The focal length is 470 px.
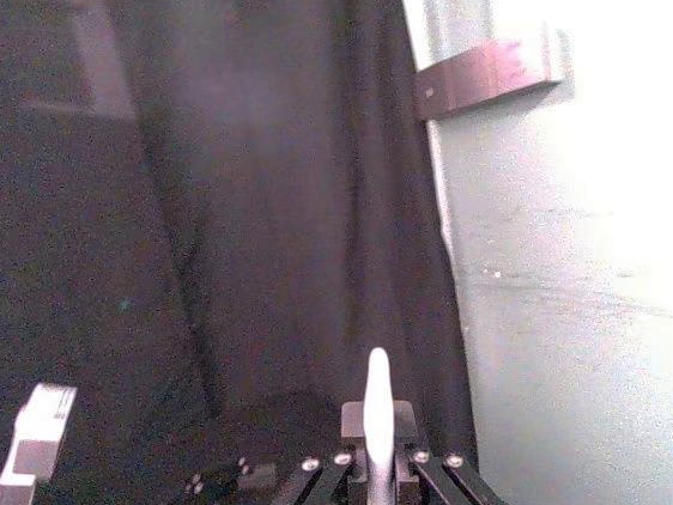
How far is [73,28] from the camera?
27.29 inches

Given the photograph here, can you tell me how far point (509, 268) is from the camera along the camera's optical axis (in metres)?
0.82

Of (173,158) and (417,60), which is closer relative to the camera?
(173,158)

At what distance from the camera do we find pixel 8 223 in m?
0.67

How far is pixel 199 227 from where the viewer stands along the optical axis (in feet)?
2.62

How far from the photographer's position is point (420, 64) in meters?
0.86

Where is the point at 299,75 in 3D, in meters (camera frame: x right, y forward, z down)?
(-0.065, 0.833, -0.315)

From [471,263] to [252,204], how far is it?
420mm

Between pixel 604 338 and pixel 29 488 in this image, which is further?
pixel 604 338

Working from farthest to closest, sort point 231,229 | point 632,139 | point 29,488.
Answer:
point 231,229 → point 632,139 → point 29,488

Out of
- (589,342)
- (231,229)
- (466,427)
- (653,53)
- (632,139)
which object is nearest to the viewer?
(653,53)

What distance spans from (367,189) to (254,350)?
0.36 metres

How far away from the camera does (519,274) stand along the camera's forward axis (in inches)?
31.56

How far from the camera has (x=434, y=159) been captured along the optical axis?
894 mm

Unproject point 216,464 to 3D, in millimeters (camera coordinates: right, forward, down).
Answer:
(-176, 699, 312)

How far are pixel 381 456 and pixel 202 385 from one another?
2.511 feet

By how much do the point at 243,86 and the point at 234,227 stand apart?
244mm

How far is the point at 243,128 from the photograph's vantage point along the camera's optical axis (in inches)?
31.91

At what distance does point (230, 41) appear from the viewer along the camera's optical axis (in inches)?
31.12

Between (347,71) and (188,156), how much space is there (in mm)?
327

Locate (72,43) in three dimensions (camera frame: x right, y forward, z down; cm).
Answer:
(-39.1, 69.1, -31.0)

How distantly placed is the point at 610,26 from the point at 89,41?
742 millimetres

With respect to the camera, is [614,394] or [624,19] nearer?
[624,19]
